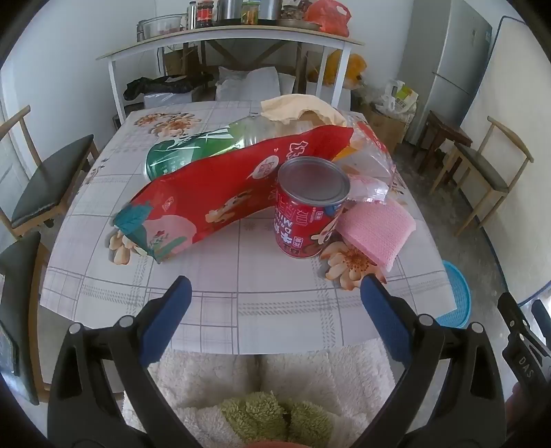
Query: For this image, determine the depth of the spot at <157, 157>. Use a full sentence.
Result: The estimated depth of the spot at <157, 157> from the camera is 22.4 centimeters.
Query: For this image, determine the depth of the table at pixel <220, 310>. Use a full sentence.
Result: The estimated depth of the table at pixel <220, 310> from the camera is 18.1 centimeters.
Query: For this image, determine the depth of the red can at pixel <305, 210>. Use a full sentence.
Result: The estimated depth of the red can at pixel <305, 210> from the camera is 16.5 centimeters.
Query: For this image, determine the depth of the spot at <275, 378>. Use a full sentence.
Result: The estimated depth of the spot at <275, 378> from the camera is 19.6 centimeters.
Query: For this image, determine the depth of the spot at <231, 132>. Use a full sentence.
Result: The estimated depth of the spot at <231, 132> from the camera is 20.6 centimeters.
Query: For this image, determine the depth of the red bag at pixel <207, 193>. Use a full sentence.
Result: The estimated depth of the red bag at pixel <207, 193> from the camera is 15.4 centimeters.
